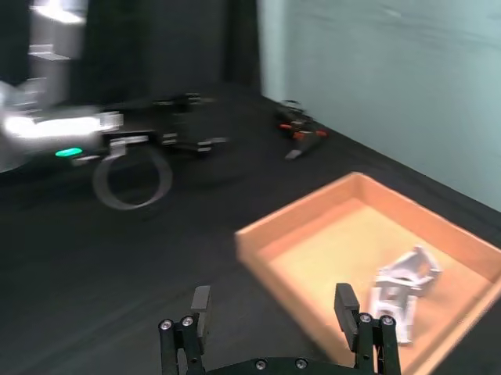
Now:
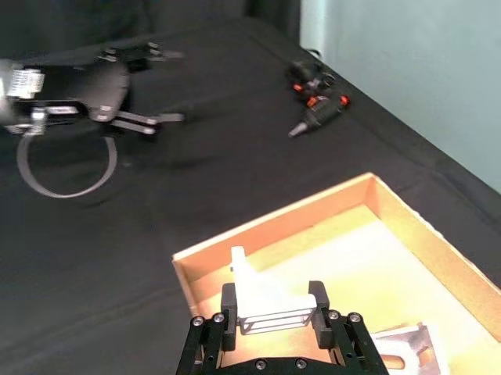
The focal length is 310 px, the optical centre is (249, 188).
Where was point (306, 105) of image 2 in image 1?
[293, 139]
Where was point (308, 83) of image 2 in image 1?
[292, 122]
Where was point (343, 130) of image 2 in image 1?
[324, 153]
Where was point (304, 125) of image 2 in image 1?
[298, 151]
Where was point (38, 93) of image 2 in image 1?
[121, 126]
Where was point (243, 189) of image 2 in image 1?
[264, 196]
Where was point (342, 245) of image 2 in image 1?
[347, 223]
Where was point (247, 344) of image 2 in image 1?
[301, 289]
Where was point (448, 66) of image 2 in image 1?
[383, 111]
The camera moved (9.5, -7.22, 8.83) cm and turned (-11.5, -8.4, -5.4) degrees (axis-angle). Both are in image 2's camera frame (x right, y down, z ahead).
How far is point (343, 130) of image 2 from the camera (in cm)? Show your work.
Same point in image 1: (324, 153)
Lens distortion: small
Without the rotation = (324, 153) rotated by (11.5, 8.4, 5.4) degrees = (385, 94)
Shift in x = 385 − 343 = 42 px
Pixels from centre = 385 − 249 = 136 px
Depth = (focal length × move right − pixels from centre × move ahead) ÷ shift = (310 × 9.5 − 136 × 8.83) ÷ 42 = (2945 − 1200.88) ÷ 42 = 1744.12 ÷ 42 = 41.5 cm
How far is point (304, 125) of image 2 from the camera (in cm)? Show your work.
Same point in image 1: (298, 151)
Lens distortion: small
Without the rotation = (298, 151) rotated by (11.5, 8.4, 5.4) degrees = (356, 90)
Shift in x = 356 − 304 = 52 px
Pixels from centre = 356 − 249 = 107 px
Depth = (focal length × move right − pixels from centre × move ahead) ÷ shift = (310 × 9.5 − 107 × 8.83) ÷ 52 = (2945 − 944.81) ÷ 52 = 2000.19 ÷ 52 = 38.5 cm
